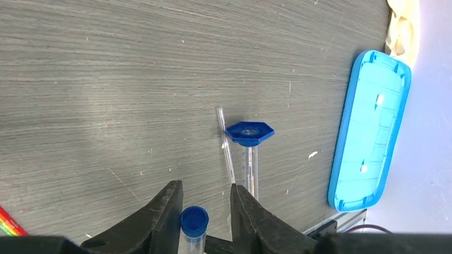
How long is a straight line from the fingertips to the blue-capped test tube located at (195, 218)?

18 millimeters

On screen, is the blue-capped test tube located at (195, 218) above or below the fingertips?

below

